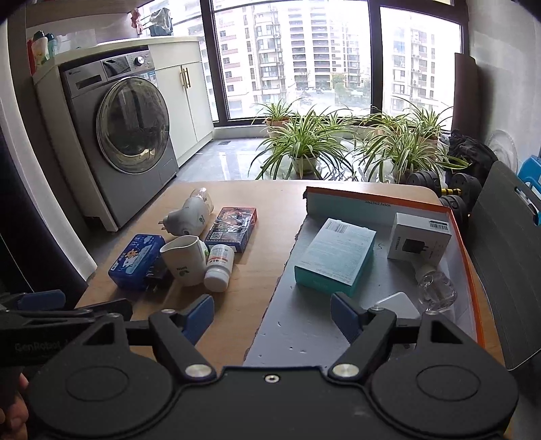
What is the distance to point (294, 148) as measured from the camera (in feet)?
3.717

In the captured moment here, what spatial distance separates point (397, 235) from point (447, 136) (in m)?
1.371

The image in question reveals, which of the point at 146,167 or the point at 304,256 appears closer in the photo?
the point at 304,256

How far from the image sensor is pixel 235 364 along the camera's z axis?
0.230 m

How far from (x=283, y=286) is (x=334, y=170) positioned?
1.049 metres

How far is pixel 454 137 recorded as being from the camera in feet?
3.466

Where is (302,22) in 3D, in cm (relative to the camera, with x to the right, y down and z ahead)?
(21.4, -151.4, 128.3)

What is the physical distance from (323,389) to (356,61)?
1953 mm

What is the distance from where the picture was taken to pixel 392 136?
1.053m

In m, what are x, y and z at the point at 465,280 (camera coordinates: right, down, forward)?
(0.222, 0.049, 0.225)

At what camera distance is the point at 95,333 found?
0.222 feet

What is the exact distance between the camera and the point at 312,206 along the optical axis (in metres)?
0.392

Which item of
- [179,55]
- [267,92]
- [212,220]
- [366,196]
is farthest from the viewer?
[267,92]

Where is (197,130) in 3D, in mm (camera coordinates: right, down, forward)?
(-542, -784, 1671)

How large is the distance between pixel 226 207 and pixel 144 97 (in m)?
1.041

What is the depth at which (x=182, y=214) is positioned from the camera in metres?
0.362

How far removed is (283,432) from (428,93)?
6.770 feet

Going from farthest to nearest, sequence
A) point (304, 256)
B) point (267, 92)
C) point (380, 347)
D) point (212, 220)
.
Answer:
point (267, 92) > point (212, 220) > point (304, 256) > point (380, 347)

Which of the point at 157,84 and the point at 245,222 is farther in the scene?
the point at 157,84

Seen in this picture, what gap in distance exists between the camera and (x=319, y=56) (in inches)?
56.72

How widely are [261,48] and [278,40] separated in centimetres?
14.0

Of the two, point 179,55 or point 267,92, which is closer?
point 179,55

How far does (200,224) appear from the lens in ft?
1.221
